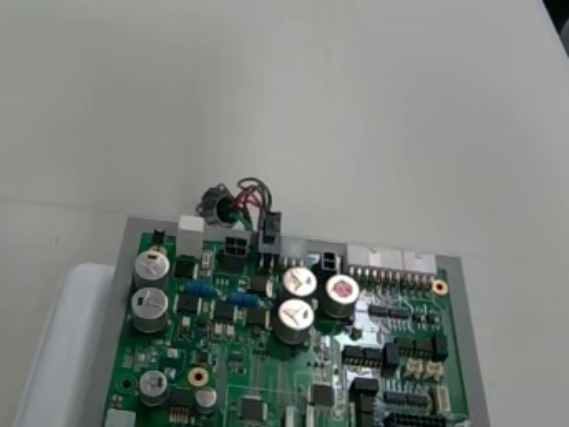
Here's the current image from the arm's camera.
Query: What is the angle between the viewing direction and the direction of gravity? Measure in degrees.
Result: approximately 42°
